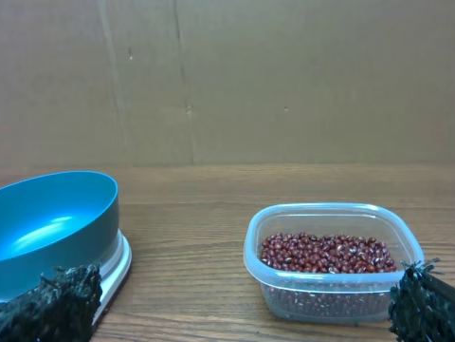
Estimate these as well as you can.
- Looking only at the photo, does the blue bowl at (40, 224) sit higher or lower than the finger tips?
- Higher.
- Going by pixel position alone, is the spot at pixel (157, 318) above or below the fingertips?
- Below.
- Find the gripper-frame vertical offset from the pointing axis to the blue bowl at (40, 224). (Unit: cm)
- 14.6 cm down.
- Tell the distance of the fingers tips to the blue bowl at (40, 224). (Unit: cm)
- 38.3 cm.
